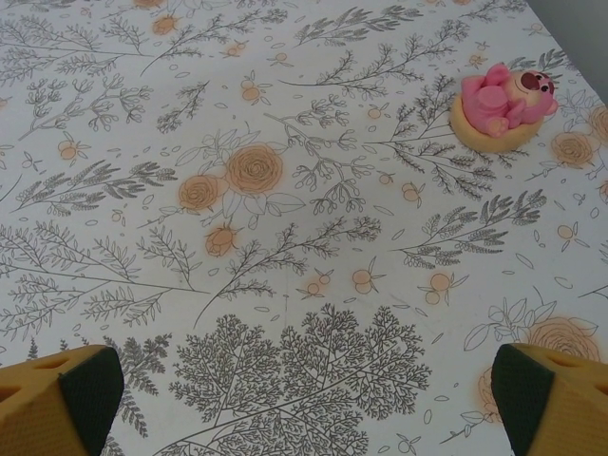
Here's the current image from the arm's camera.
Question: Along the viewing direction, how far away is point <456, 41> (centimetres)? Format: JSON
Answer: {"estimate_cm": 30.0}

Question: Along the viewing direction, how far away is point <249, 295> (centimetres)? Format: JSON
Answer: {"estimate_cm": 22.9}

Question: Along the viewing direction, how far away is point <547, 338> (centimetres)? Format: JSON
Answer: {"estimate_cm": 21.6}

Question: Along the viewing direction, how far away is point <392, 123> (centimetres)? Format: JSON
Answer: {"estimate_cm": 27.2}

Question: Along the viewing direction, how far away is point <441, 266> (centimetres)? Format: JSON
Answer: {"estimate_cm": 23.3}

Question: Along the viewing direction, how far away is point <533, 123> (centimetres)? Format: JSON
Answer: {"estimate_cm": 24.6}

